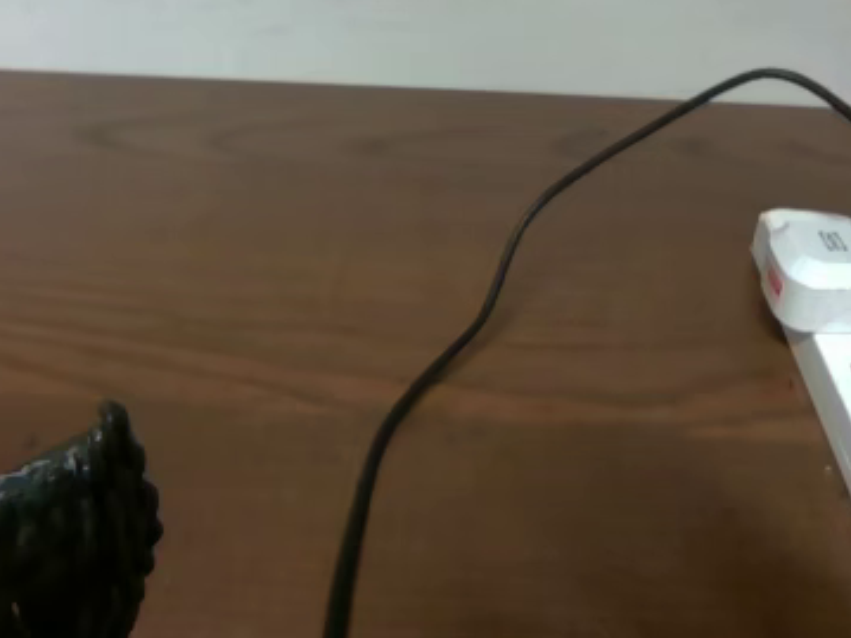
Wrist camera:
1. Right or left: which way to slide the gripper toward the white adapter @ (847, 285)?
That's right.
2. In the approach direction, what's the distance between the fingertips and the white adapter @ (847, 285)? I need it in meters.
Around 0.208 meters forward.
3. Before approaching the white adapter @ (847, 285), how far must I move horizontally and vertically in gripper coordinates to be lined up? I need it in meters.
Move the gripper 0.137 meters right and 0.091 meters down.
